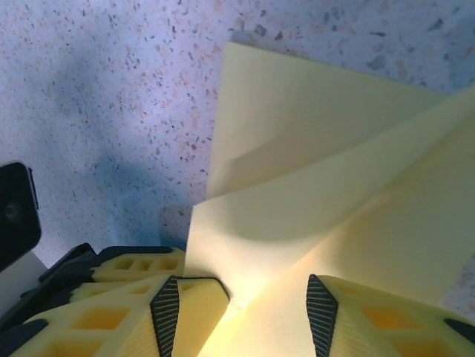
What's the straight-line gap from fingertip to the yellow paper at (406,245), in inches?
2.1
